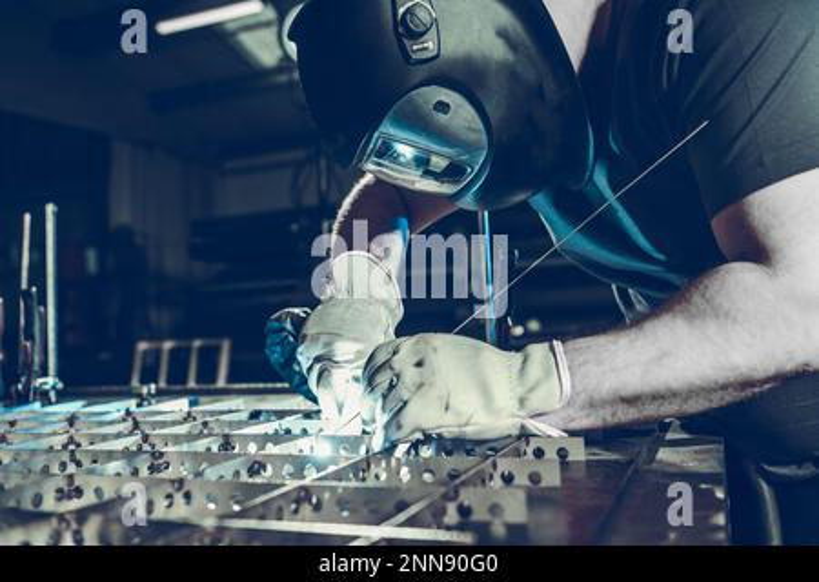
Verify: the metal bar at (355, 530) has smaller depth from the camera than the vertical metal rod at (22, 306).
Yes

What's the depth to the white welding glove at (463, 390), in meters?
0.905 meters

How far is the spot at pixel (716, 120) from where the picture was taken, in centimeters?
88.8 centimeters

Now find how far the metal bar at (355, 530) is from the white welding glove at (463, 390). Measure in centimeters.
22.9 centimeters

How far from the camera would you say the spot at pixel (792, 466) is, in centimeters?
97.8 centimeters

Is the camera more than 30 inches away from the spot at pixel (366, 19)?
Yes

